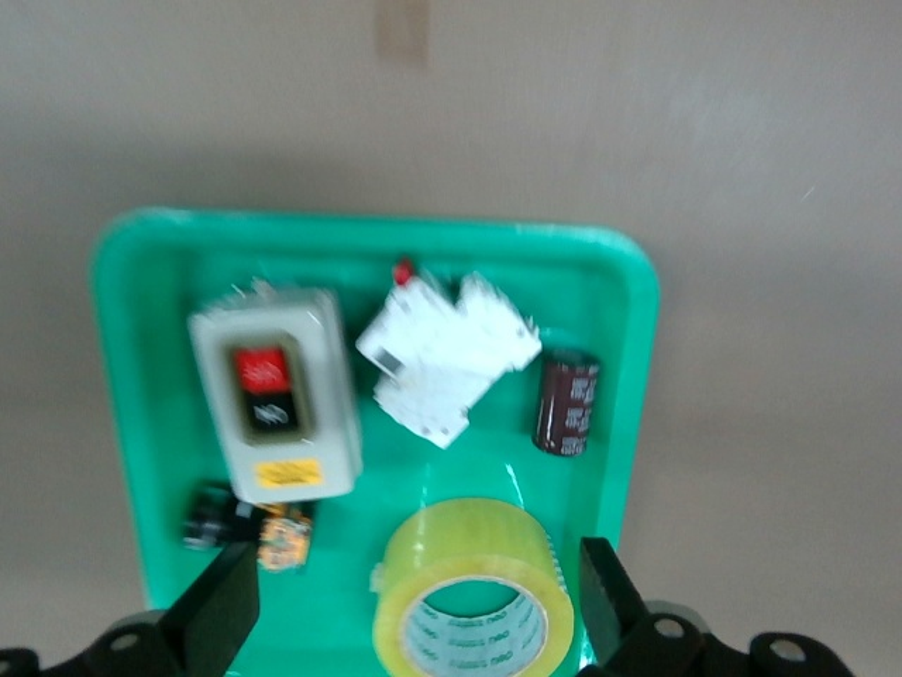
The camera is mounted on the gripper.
> What 3D move, in the hand's own frame, puts the fingertips on the green tray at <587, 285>? (in m) No need to be exact.
0.08m to the right, 0.08m up, 0.12m forward.
> Q: fingertip offset to the dark capacitor at <568, 370> in gripper frame? (in m) No need to be exact.
0.07m to the right, 0.04m up, 0.11m forward.
> How far forward along the tool axis does the tape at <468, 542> sit relative to the gripper's fingertips? (in m) No need to be exact.
0.12m.
> need to line the fingers up with the tape, which way, left or right?
Right.
